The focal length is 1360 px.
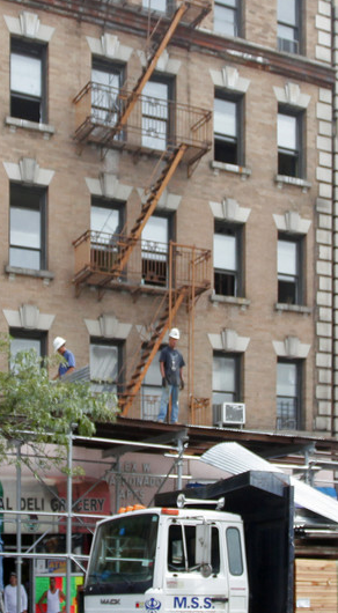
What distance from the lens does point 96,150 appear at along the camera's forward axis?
28454 mm

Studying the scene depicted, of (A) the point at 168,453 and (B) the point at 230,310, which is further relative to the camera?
(B) the point at 230,310

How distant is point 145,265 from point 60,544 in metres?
6.11

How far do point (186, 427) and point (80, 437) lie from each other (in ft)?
8.49

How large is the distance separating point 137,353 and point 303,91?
26.5ft

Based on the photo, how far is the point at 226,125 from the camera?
31175 mm

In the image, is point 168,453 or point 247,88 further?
point 247,88

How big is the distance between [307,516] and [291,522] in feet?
5.71

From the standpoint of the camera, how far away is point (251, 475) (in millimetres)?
15402

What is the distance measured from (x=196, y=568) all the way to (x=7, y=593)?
9495 millimetres

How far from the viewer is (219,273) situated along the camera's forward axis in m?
30.5

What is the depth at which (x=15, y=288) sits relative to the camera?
27.0 m

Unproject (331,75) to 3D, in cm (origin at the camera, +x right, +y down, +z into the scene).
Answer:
(393, -556, 3281)

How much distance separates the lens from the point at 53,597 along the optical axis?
2447 centimetres

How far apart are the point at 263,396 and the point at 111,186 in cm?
594

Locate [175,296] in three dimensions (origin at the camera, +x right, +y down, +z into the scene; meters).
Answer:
(0.13, -0.21, 29.03)

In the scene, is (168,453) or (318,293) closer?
(168,453)

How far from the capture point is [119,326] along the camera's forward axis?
2831 centimetres

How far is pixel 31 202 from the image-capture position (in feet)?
90.9

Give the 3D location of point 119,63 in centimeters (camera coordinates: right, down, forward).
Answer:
(-105, -526, 2919)

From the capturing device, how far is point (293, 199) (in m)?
31.9
